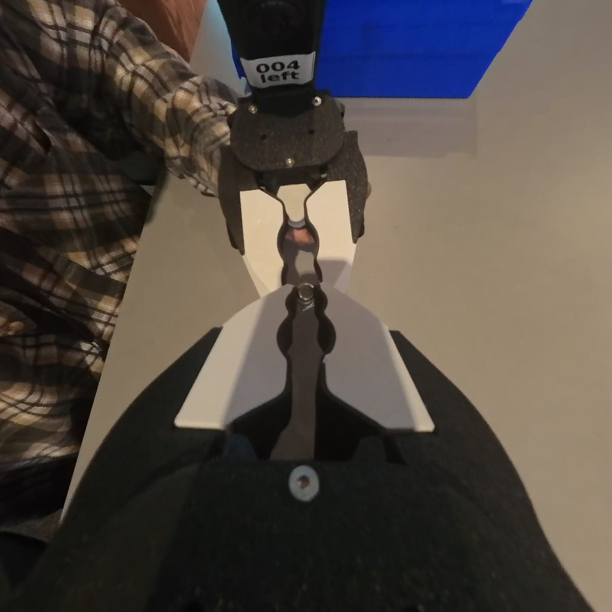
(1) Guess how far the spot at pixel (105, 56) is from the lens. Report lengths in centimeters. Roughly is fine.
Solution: 26 cm.
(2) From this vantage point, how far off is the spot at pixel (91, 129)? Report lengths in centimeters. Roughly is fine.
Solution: 30 cm.
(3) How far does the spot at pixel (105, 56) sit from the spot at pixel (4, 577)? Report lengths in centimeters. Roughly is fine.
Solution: 56 cm.
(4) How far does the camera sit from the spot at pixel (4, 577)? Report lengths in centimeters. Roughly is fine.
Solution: 28 cm.
